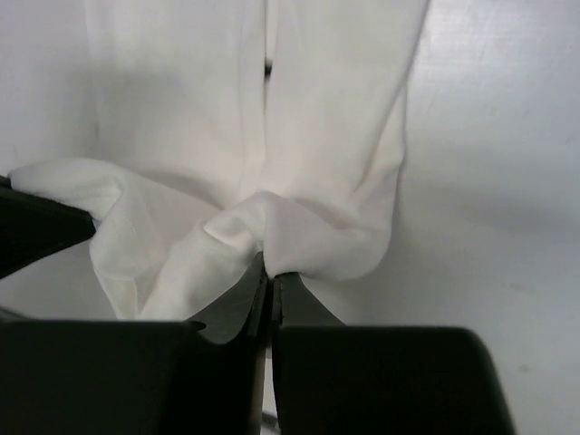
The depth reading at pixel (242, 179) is 23.4 centimetres.
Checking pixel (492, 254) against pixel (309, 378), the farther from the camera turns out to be pixel (492, 254).
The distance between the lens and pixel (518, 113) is 17.2 centimetres.
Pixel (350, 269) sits 18.2 centimetres from the camera.
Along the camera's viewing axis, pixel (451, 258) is 20.2 centimetres out.
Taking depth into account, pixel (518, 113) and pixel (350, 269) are 11.3 centimetres apart.
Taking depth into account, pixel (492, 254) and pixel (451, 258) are 2.1 centimetres apart.
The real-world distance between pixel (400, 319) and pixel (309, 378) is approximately 20.9 centimetres.
